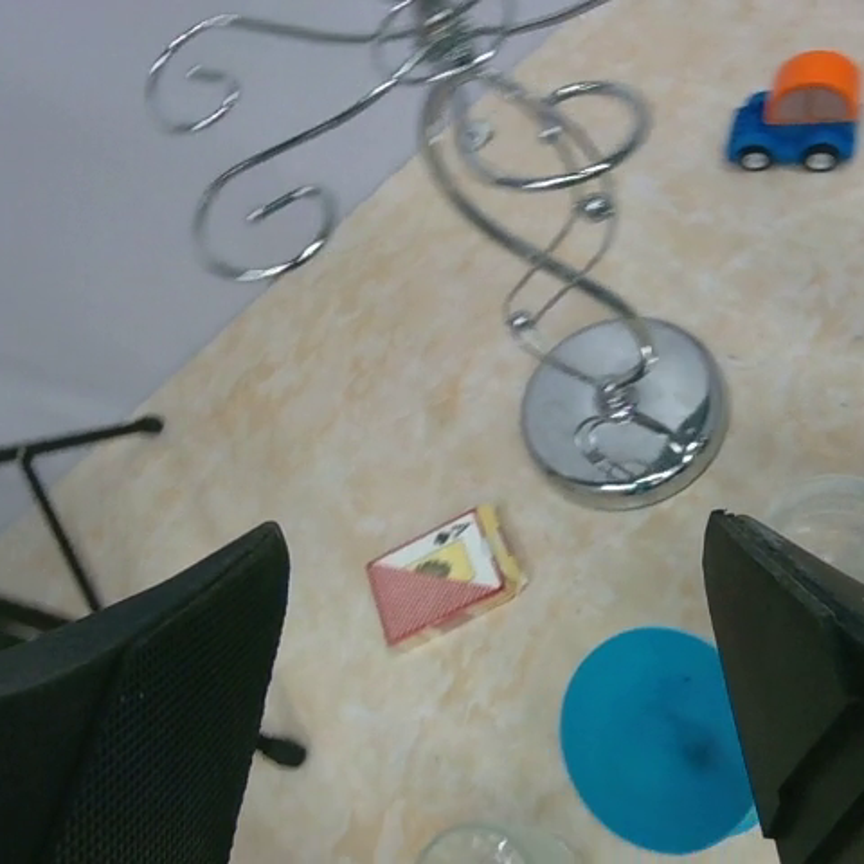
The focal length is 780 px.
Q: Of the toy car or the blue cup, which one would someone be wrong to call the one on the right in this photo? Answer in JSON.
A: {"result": "the blue cup"}
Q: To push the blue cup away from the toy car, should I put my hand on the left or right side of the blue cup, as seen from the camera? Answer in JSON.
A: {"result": "right"}
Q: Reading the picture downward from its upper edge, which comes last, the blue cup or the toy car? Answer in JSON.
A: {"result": "the blue cup"}
